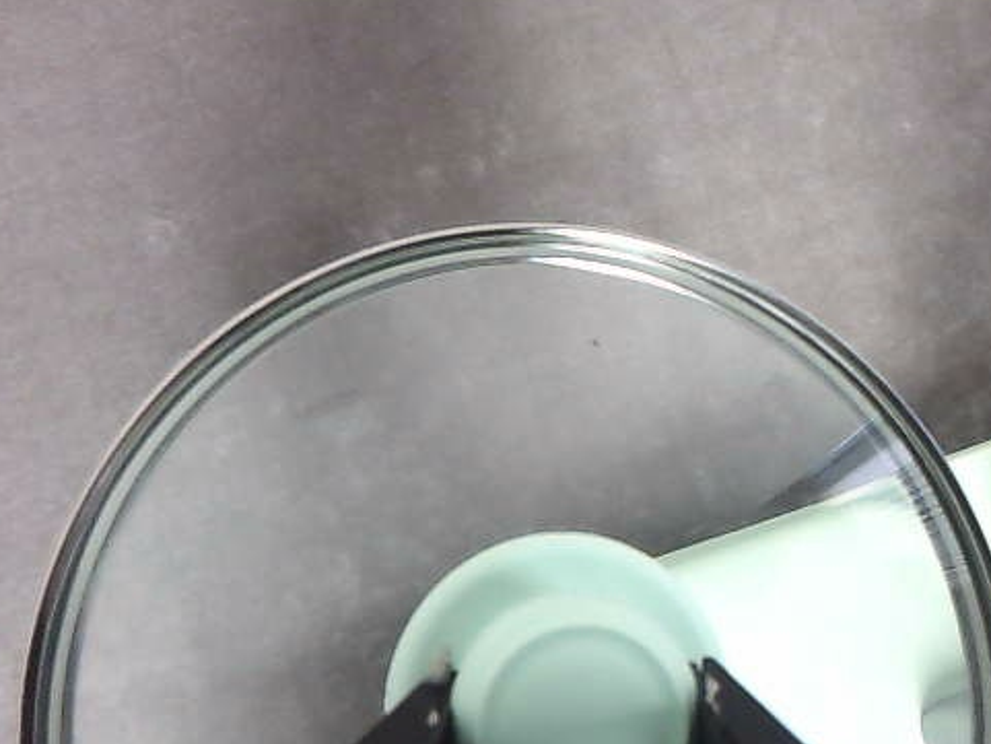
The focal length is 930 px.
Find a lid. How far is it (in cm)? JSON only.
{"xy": [443, 396], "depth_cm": 35.1}
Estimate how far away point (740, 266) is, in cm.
37.1
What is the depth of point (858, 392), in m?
0.156
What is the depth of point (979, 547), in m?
0.154
